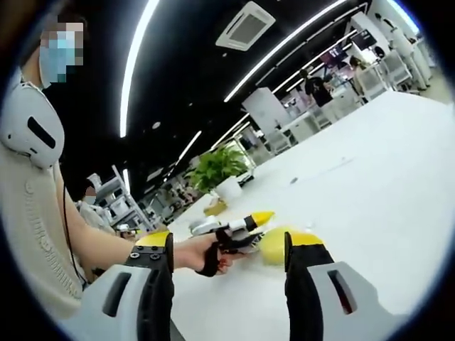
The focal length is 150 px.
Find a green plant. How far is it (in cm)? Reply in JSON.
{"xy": [222, 163], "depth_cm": 86.3}
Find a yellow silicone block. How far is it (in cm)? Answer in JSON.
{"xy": [272, 243], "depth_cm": 25.4}
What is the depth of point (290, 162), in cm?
78.1
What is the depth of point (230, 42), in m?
1.842
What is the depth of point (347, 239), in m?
0.166
